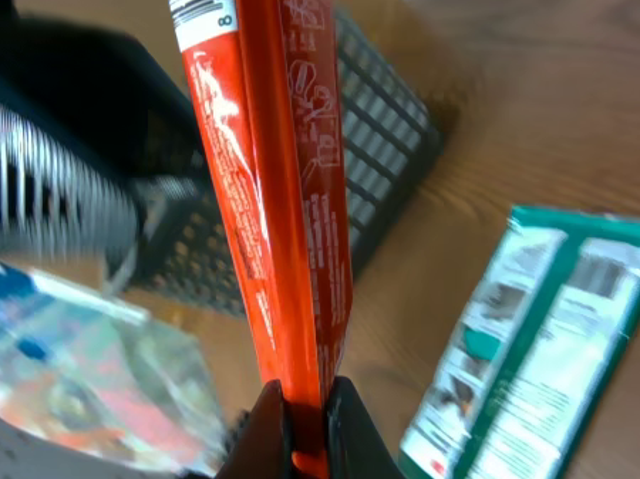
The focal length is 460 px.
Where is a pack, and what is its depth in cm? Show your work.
Location: (535, 350)
Edges: (460, 320), (603, 389)
Span in pixels = √((603 − 460)² + (389 − 320)²) = 159 px
Actual span ≈ 13.0 cm
Depth = focal length × actual span / span in pixels = 460 × 13.0 / 159 = 37.6 cm
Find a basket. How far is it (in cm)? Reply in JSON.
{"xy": [393, 117], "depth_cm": 54.1}
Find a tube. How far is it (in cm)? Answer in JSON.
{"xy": [278, 181], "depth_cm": 7.7}
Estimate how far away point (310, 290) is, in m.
0.080
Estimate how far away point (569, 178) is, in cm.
43.3
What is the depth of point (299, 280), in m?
0.079
